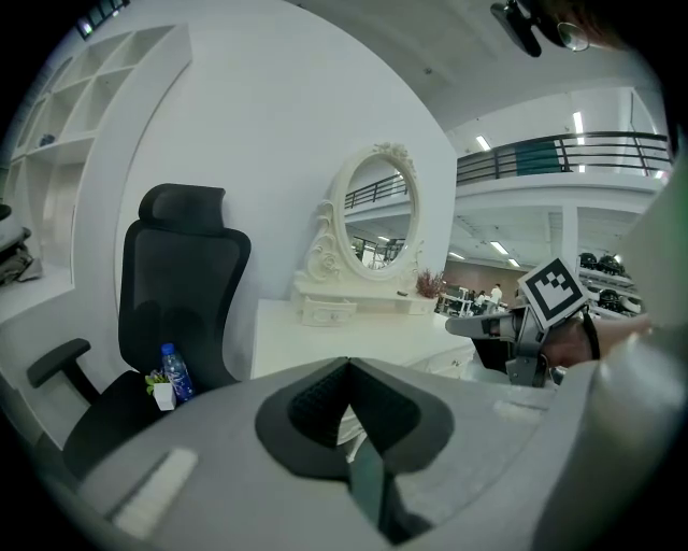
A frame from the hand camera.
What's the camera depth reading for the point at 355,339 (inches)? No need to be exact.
18 inches

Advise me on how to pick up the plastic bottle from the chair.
Grip it gently around the middle.

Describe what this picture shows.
A wide-angle view past a gripper's dark jaws shows a black office chair holding a bottle and a small potted plant, beside a white vanity table with an oval mirror in a bright two-level indoor space.

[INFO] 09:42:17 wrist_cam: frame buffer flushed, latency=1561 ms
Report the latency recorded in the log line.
1561 ms

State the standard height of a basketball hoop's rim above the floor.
10 feet (about 3.05 metres)

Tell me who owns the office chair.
The photo can't tell me that.

